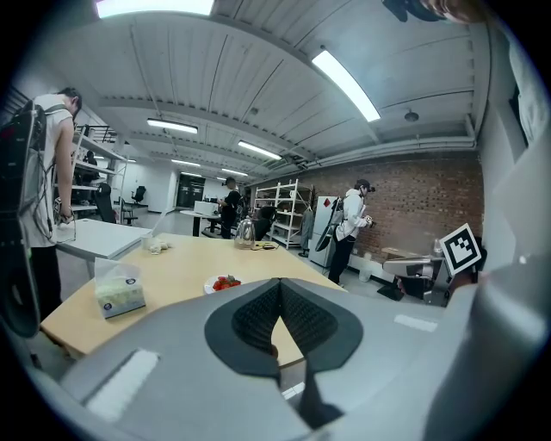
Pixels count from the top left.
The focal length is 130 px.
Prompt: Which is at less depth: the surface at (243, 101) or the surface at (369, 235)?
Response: The surface at (243, 101)

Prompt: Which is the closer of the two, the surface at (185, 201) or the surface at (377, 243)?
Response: The surface at (377, 243)

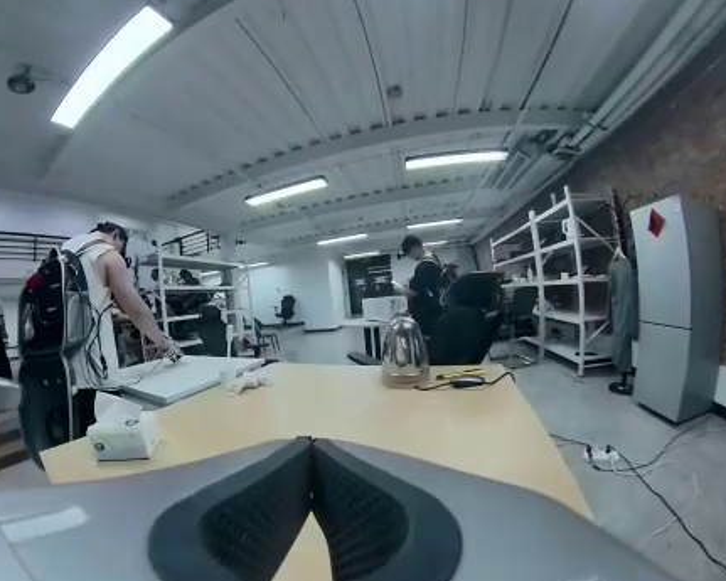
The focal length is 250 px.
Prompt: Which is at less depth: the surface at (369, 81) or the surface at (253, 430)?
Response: The surface at (253, 430)

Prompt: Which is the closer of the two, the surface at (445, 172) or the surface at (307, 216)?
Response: The surface at (445, 172)

